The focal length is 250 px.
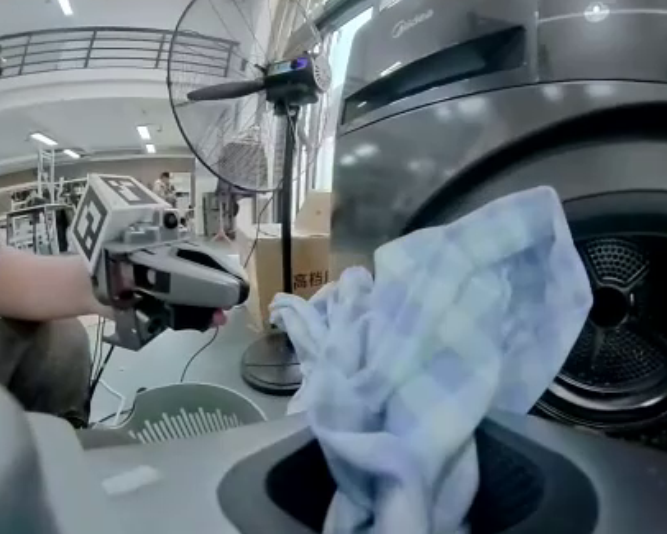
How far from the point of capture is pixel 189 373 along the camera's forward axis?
2.892 ft

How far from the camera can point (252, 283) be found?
1.175m

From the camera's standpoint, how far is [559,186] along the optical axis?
88 millimetres

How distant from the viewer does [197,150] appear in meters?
0.654

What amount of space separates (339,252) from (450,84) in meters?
0.174

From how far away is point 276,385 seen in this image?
2.586 feet

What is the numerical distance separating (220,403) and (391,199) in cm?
50.8

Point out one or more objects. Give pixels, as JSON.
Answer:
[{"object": "cloth", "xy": [431, 352]}]

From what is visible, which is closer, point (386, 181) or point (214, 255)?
point (386, 181)

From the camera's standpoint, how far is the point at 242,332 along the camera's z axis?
46.52 inches

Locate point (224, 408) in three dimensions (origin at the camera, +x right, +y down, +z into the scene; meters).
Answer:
(-0.232, 0.275, 0.464)

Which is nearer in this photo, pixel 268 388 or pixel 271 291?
pixel 268 388

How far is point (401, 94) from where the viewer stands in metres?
0.161

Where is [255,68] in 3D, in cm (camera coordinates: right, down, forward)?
(-27.5, -60.9, 68.6)

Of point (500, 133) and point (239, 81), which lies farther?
point (239, 81)

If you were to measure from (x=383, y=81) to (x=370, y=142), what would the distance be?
5.2 cm

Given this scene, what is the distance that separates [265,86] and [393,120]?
2.537ft

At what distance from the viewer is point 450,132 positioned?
4.93 inches
